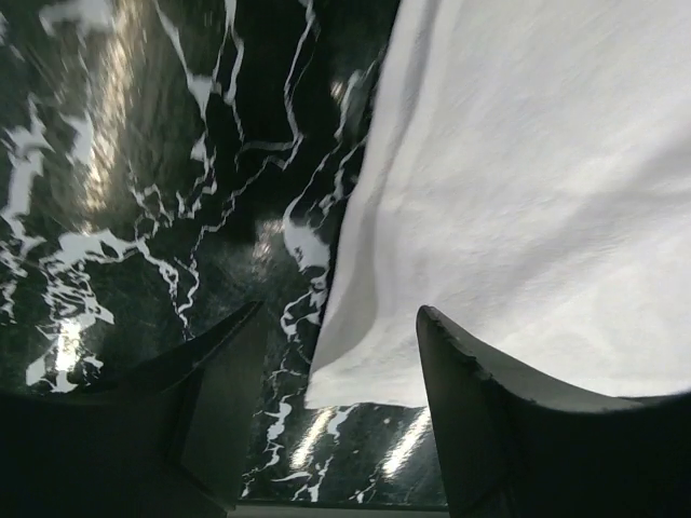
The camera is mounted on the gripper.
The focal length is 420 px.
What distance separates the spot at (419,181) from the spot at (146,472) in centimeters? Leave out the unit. 14.0
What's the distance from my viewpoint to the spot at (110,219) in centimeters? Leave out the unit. 15.2
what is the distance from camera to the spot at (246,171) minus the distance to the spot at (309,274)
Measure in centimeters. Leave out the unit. -2.9
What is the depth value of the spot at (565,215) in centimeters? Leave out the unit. 19.4
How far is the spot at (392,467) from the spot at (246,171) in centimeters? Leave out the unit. 21.6
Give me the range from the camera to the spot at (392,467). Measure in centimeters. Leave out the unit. 27.3
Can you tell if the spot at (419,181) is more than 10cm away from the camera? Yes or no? yes
